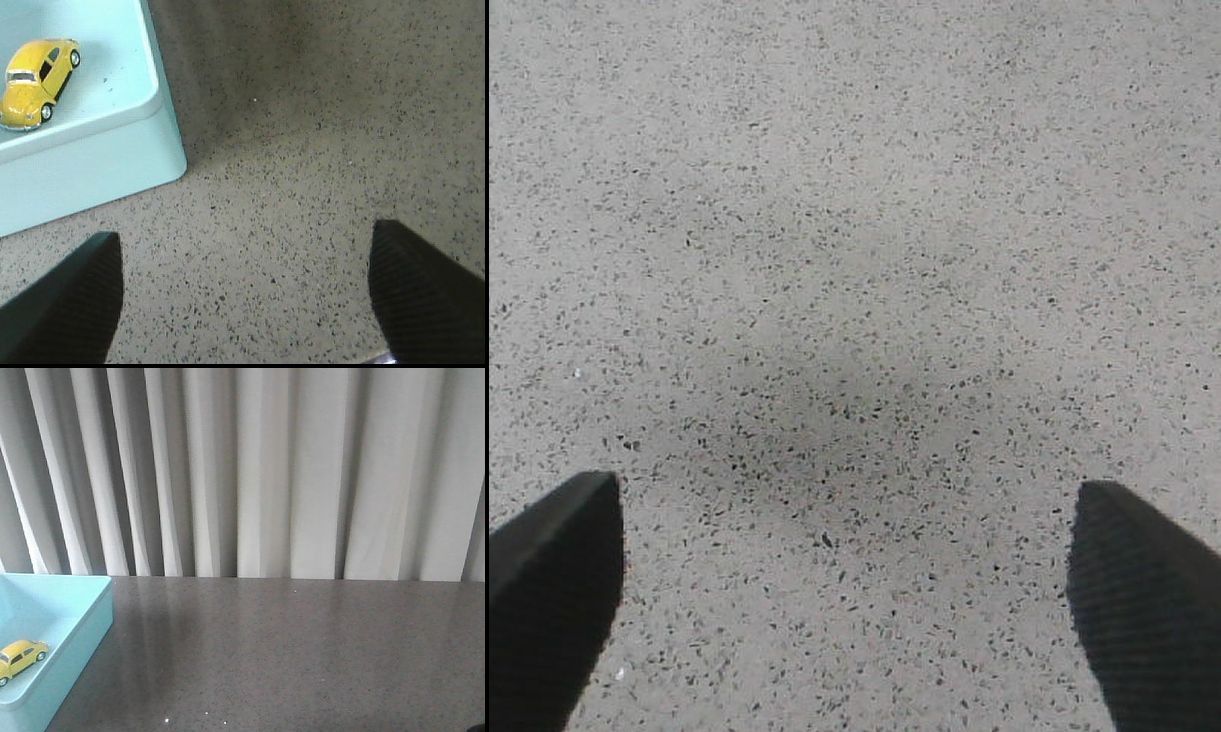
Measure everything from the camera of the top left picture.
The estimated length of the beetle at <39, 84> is 0.094 metres.
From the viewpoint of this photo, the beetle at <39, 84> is 0.415 metres away.
